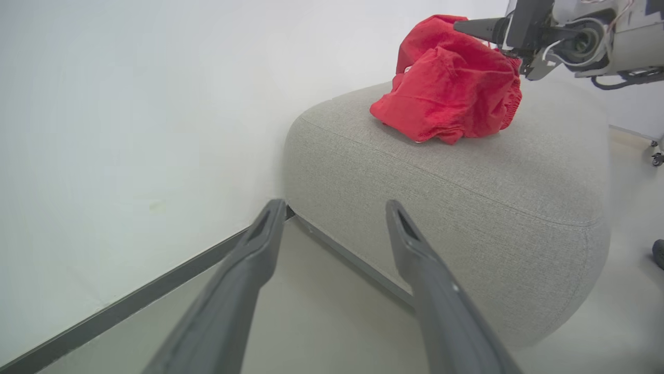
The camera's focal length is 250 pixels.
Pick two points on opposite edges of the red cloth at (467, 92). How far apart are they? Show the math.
True size ≈ 21.0 cm
Edge pixels: (398, 58), (514, 115)
Size in the image = √((514 - 398)² + (115 - 58)²) = 129 px
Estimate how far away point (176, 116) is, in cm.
42.0
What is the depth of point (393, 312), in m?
0.530
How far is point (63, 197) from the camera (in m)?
0.350
